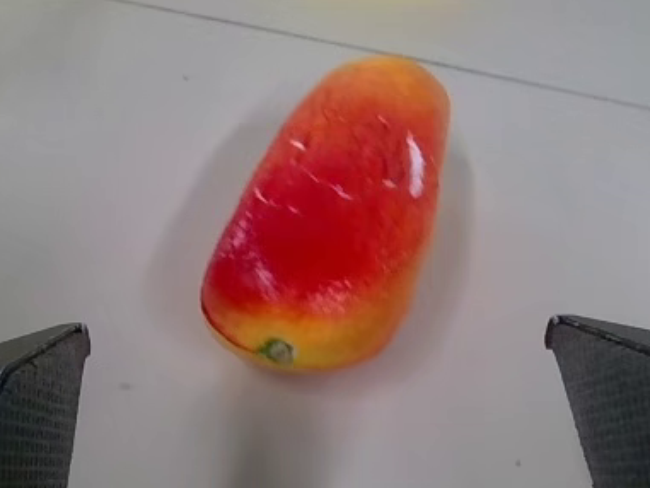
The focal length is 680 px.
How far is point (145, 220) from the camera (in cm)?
20.0
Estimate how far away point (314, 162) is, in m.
0.168
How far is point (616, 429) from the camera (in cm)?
8.4
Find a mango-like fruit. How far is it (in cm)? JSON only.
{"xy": [313, 270], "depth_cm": 14.8}
